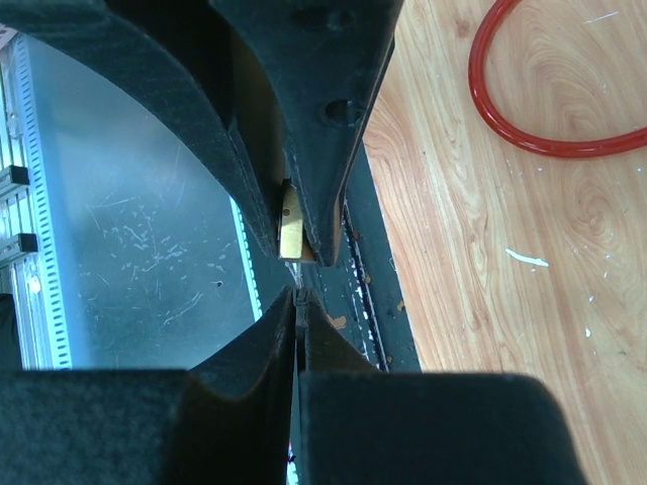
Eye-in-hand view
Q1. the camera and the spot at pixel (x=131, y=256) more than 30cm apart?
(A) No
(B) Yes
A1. (B) Yes

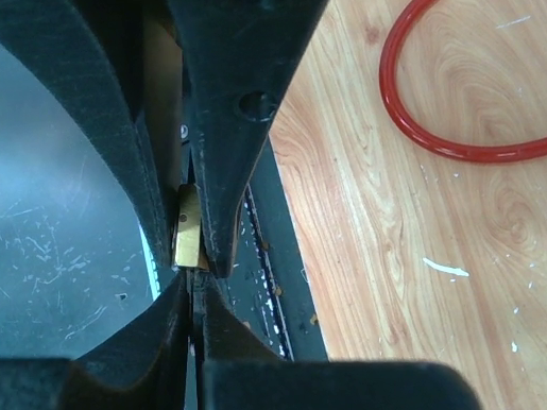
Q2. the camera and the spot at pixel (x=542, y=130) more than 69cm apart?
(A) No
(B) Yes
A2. (A) No

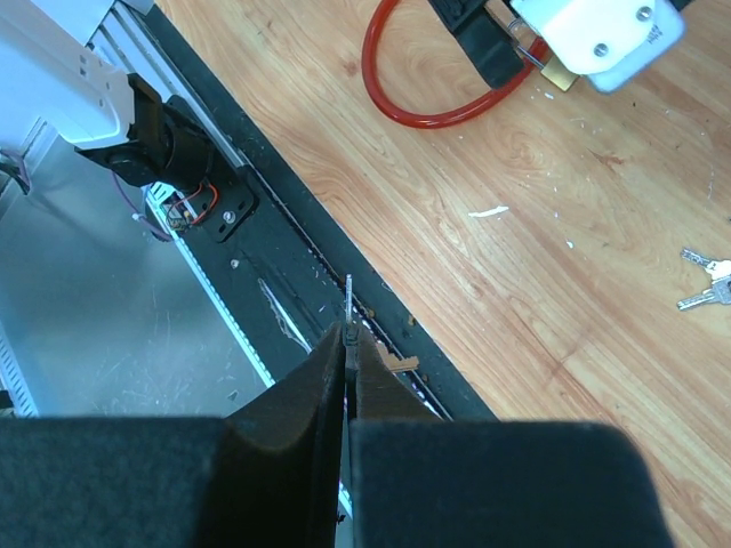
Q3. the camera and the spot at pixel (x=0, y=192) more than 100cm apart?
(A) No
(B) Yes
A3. (A) No

